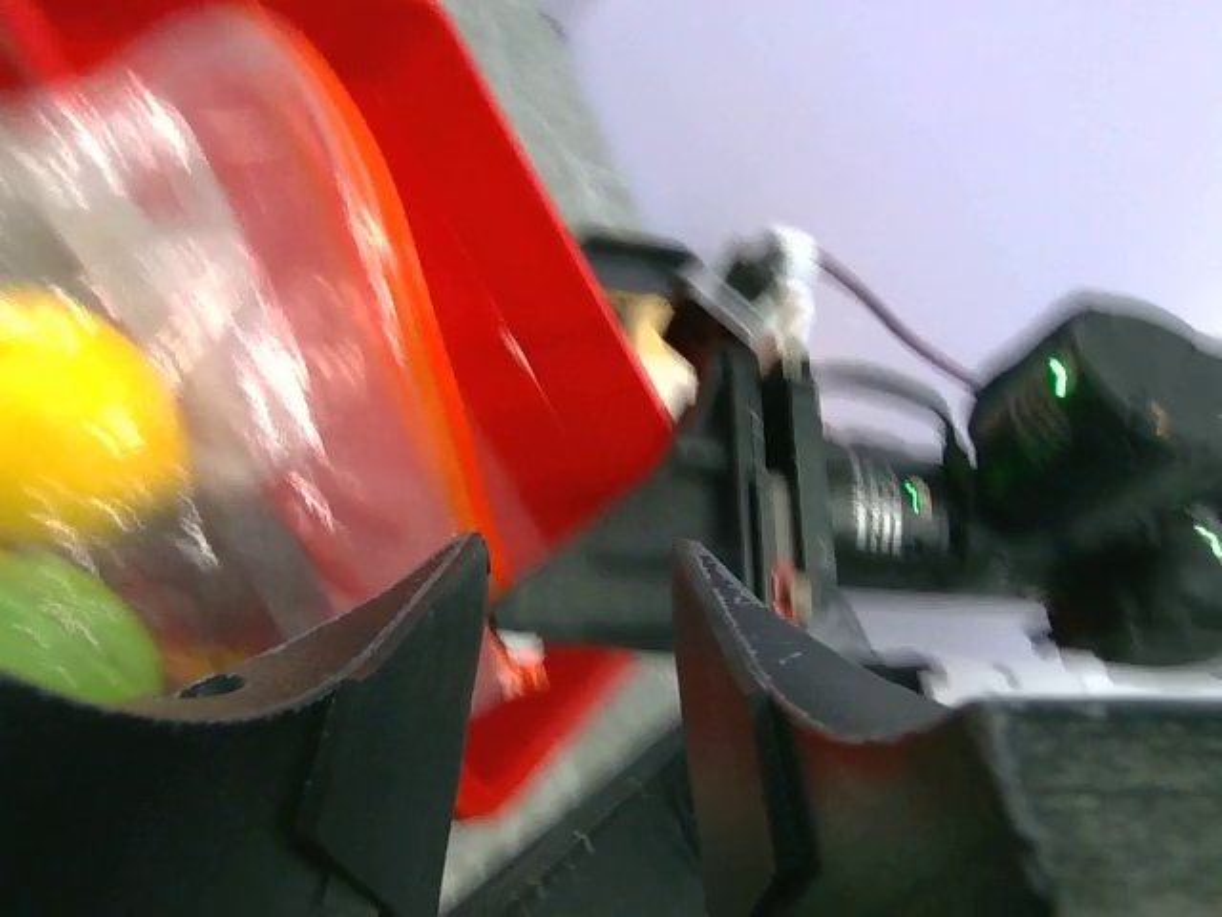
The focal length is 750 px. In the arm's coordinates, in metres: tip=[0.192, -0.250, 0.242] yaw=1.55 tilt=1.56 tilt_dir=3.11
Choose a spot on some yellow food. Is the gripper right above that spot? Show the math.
Yellow food: at (90, 425)
Where the gripper would land: (140, 763)
Gap right in the picture: about -0.073 m
Gap up in the picture: about 0.065 m
Picture right, in the arm's axes = (cos(yaw), sin(yaw)) = (cos(1.55), sin(1.55)) = (0.021, 1.000)
Picture up, in the arm's axes = (-sin(yaw), cos(yaw)) = (-1.000, 0.021)
Move = gap right * picture right + gap up * picture up = -0.073 * (0.021, 1.000) + 0.065 * (-1.000, 0.021) = (-0.067, -0.072) m
Goal = tip + move = (0.192, -0.250) + (-0.067, -0.072) = (0.125, -0.322) m
Length of the move = sqrt((-0.067)^2 + (-0.072)^2) = 0.098 m
Lined up (within 0.02 m)? 0.098 >= 0.02, so no
